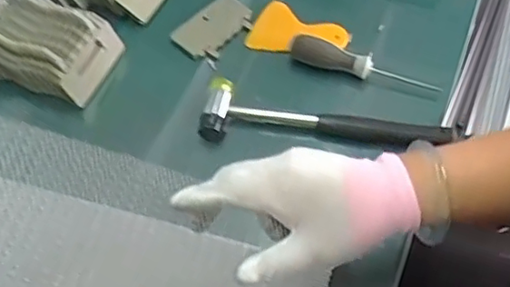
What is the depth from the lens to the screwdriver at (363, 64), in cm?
60.9
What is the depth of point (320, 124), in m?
0.564
